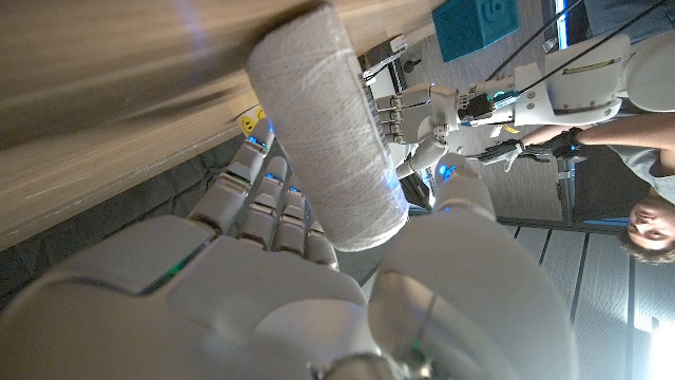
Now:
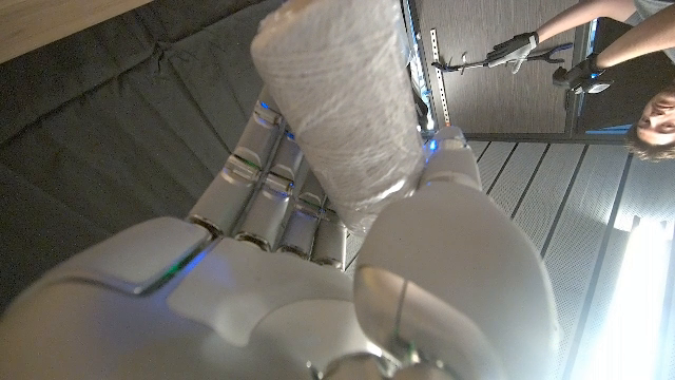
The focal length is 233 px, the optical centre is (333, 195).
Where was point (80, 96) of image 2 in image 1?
[141, 217]
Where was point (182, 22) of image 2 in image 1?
[231, 153]
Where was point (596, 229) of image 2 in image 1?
[616, 329]
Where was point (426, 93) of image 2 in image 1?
[427, 177]
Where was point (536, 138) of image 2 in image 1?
[536, 224]
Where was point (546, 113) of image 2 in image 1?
[542, 202]
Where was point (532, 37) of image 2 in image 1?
[517, 144]
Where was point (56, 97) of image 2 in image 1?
[122, 220]
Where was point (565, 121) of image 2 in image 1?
[562, 210]
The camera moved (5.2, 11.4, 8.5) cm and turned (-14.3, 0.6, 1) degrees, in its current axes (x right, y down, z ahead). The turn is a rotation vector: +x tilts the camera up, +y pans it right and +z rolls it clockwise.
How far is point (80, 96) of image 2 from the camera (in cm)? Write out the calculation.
Match in image 1: (141, 217)
Lens distortion: small, but non-square pixels can throw off triangulation
Depth by eye ~ 52.8 cm
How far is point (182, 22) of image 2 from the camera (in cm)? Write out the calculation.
Match in image 1: (231, 153)
Lens distortion: small, but non-square pixels can throw off triangulation
Depth by eye ~ 60.9 cm
